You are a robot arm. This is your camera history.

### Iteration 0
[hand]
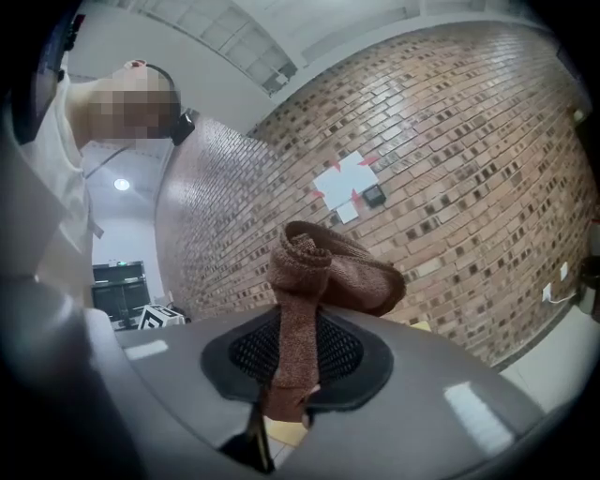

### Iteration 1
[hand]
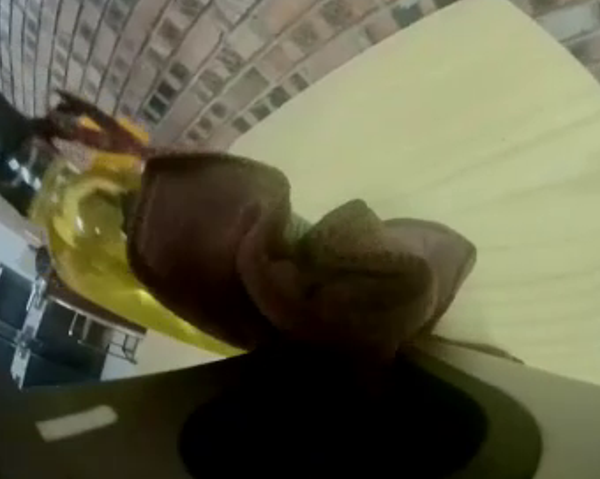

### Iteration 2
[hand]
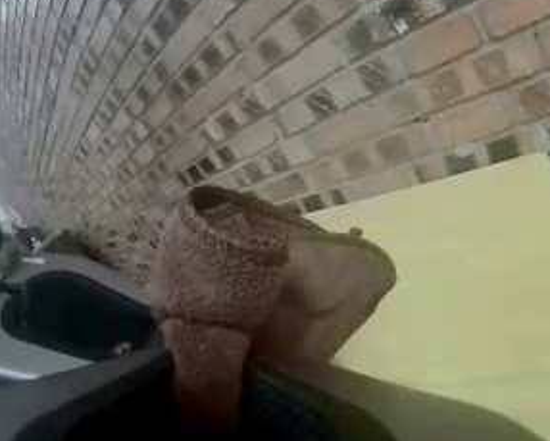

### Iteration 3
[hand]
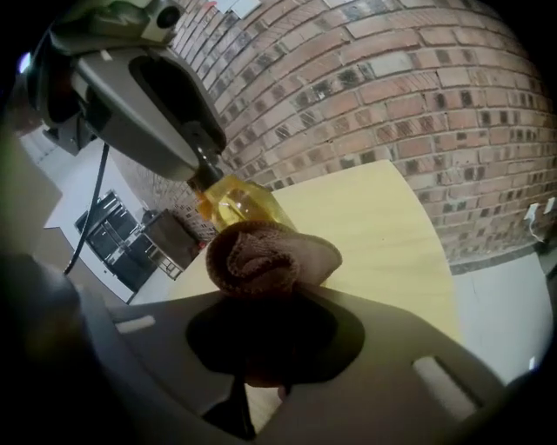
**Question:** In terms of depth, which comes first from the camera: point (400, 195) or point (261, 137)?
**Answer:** point (400, 195)

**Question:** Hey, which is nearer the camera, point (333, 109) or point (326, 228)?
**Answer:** point (326, 228)

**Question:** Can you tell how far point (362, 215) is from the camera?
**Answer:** approx. 0.2 m

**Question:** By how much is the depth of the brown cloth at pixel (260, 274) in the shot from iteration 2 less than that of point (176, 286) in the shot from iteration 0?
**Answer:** 2.3 m

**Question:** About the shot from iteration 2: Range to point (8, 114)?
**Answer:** approx. 1.1 m

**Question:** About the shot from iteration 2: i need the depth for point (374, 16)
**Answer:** approx. 0.4 m

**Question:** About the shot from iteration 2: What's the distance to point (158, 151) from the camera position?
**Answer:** approx. 0.8 m

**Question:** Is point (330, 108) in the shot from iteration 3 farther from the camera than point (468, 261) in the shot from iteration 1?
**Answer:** yes

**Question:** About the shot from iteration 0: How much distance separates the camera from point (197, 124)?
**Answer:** approx. 1.9 m

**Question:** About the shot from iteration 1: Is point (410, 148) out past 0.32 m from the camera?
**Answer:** no

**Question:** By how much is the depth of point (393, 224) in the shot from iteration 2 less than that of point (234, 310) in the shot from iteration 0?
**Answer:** 0.8 m

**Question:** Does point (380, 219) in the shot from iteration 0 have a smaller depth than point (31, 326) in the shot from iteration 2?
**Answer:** no

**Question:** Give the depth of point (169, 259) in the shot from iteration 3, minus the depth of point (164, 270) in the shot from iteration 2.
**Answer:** 1.3 m

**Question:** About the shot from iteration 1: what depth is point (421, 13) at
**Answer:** approx. 0.3 m

